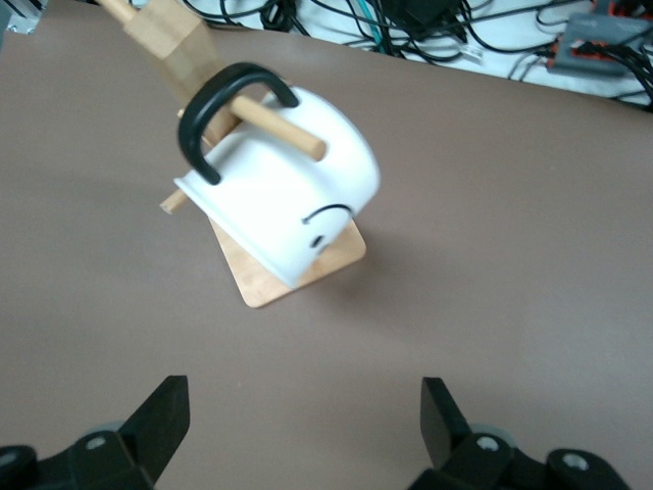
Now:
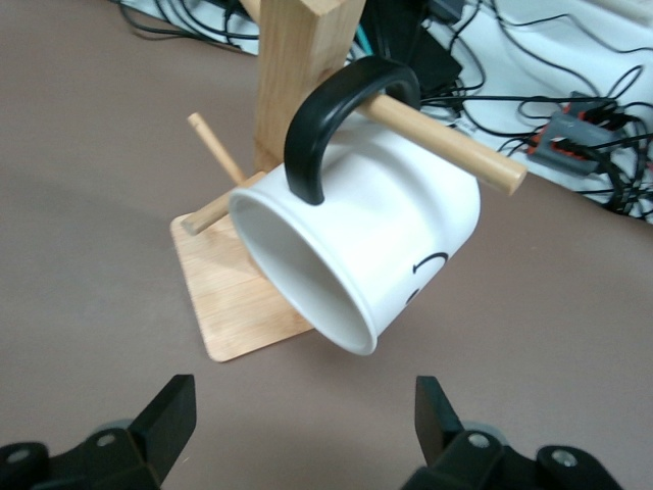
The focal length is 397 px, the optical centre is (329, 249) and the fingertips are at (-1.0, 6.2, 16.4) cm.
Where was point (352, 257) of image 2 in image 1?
[246, 219]
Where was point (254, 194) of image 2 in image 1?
[179, 182]
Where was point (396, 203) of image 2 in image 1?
[282, 172]
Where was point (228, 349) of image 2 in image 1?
[259, 297]
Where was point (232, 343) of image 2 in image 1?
[262, 291]
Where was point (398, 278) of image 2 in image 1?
[291, 231]
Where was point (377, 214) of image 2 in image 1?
[265, 184]
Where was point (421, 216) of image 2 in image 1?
[308, 178]
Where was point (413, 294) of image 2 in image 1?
[316, 240]
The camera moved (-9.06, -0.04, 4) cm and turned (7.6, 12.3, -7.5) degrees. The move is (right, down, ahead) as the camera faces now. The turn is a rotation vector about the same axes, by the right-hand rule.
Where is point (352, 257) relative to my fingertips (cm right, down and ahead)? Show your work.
In image 1: (246, 219)
Lens distortion: small
With the camera's turn undone = (246, 219) rotated by (-7.6, -12.3, 7.5) degrees = (153, 254)
Disparity in x = 153 − 352 = -199 px
Pixels from centre = 153 − 329 = -176 px
Depth = (focal length × move right − pixels from centre × move ahead) / disparity = (397 × (-9.06) − (-176) × 4) / (-199) = (-3596.82 − (-704)) / (-199) = -2892.82 / (-199) = 14.5 cm
Right of the camera = (x − centre x) × depth / focal length = (352 − 329) × 14.5 / 397 = 0.8 cm
Down from the camera = (y − centre y) × depth / focal length = (257 − 249) × 14.5 / 397 = 0.3 cm
From the fingertips = (right, down, depth) − fingertips = (0.8, 0.3, 14.5) − (-1.0, 6.2, 16.4) = (1.8, -5.9, -1.9) cm
If I closed now, would that point be between the fingertips? no
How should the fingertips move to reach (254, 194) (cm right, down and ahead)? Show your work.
In image 1: (179, 182)
Lens distortion: small
With the camera's turn undone = (179, 182) rotated by (-7.6, -12.3, 7.5) degrees = (83, 204)
Disparity in x = 83 − 254 = -171 px
Pixels from centre = 83 − 329 = -246 px
Depth = (focal length × move right − pixels from centre × move ahead) / disparity = (397 × (-9.06) − (-246) × 4) / (-171) = (-3596.82 − (-984)) / (-171) = -2612.82 / (-171) = 15.3 cm
Right of the camera = (x − centre x) × depth / focal length = (254 − 329) × 15.3 / 397 = -2.9 cm
Down from the camera = (y − centre y) × depth / focal length = (194 − 249) × 15.3 / 397 = -2.1 cm
From the fingertips = (right, down, depth) − fingertips = (-2.9, -2.1, 15.3) − (-1.0, 6.2, 16.4) = (-1.9, -8.3, -1.1) cm
If I closed now, would that point be between the fingertips? no
